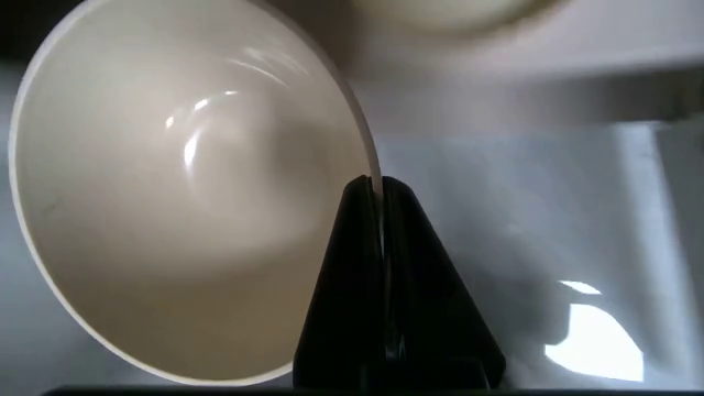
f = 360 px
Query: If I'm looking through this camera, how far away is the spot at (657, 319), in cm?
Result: Maybe 52.5 centimeters.
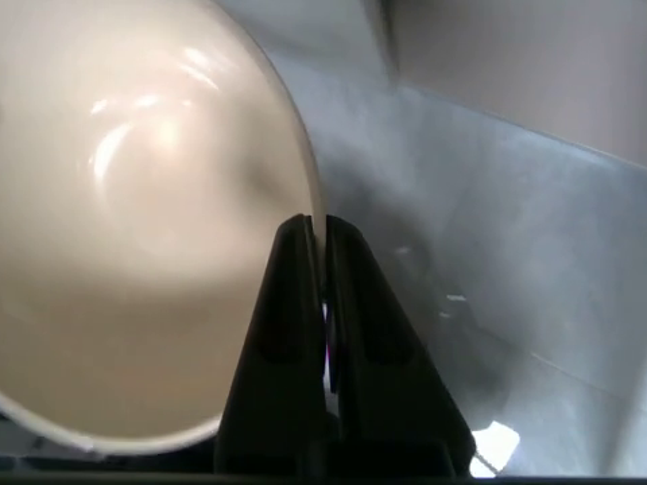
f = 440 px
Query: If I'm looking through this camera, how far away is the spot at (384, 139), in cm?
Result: Maybe 64.0 centimeters.
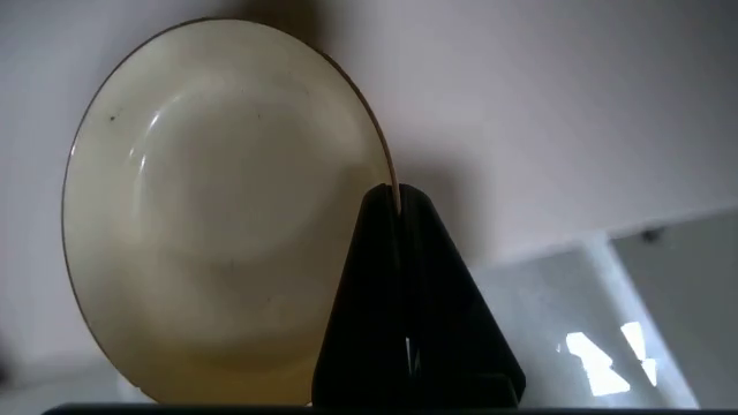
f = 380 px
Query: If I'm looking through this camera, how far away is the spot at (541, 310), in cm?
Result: Maybe 52.7 centimeters.
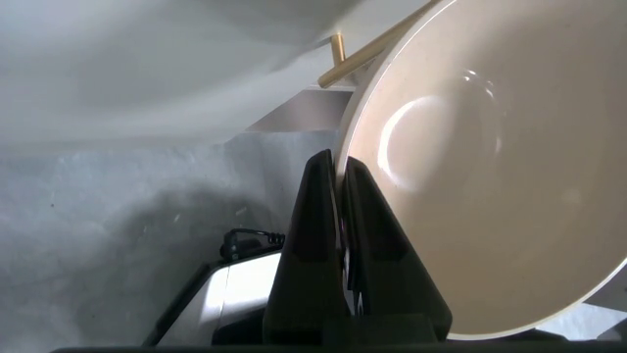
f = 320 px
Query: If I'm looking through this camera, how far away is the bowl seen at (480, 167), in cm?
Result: Maybe 20.1 centimeters.
